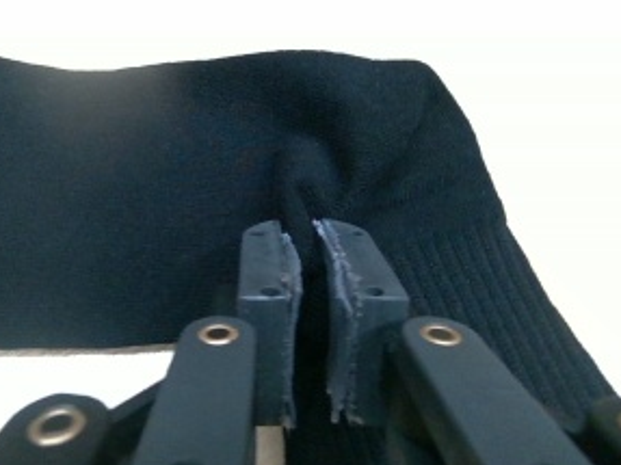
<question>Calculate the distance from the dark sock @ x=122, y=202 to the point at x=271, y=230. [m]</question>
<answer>0.06</answer>
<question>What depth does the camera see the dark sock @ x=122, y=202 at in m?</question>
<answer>0.14</answer>
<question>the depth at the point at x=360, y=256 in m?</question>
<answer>0.09</answer>
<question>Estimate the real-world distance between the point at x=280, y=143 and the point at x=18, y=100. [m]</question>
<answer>0.09</answer>
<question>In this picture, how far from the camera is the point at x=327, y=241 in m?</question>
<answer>0.10</answer>
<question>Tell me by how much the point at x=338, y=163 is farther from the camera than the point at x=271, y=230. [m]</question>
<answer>0.04</answer>
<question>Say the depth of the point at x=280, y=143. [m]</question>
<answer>0.15</answer>
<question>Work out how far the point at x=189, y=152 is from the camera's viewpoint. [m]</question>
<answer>0.15</answer>
